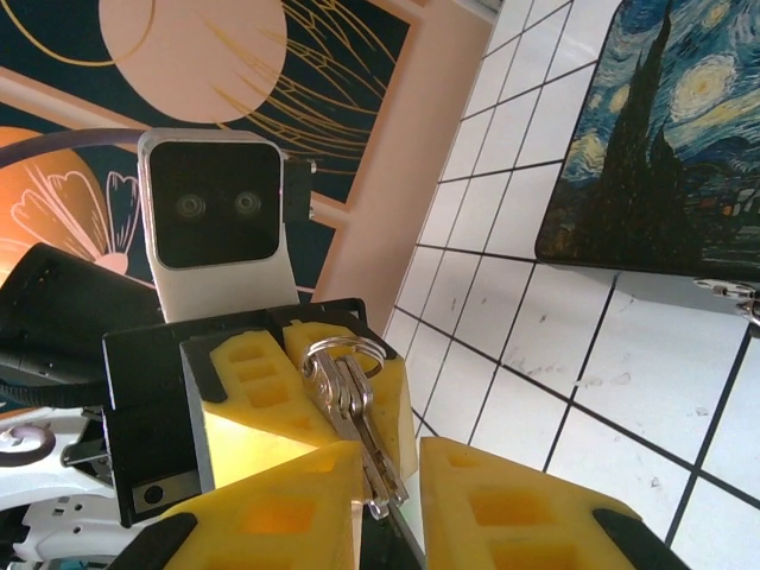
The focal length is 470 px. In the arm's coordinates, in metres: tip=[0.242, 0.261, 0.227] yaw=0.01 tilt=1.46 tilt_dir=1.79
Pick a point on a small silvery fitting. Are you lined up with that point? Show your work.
Small silvery fitting: pixel (727, 291)
Where the gripper would land if it went straight down: right of the picture
Gap right in the picture ≈ 0.032 m, ignoring height (the point only appears left of the landing spot because of the viewpoint)
Gap up in the picture ≈ 0.095 m
Picture right, in the arm's axes = (cos(yaw), sin(yaw)) = (cos(0.01), sin(0.01)) = (1.000, 0.010)
Picture up, in the arm's axes = (-sin(yaw), cos(yaw)) = (-0.010, 1.000)
Move = gap right * picture right + gap up * picture up = 0.032 * (1.000, 0.010) + 0.095 * (-0.010, 1.000) = (0.031, 0.095) m
Goal = tip + move = (0.242, 0.261) + (0.031, 0.095) = (0.273, 0.356) m
Distance to move = sqrt(0.031^2 + 0.095^2) = 0.100 m
Lined up (within 0.02 m)? 0.100 >= 0.02, so no
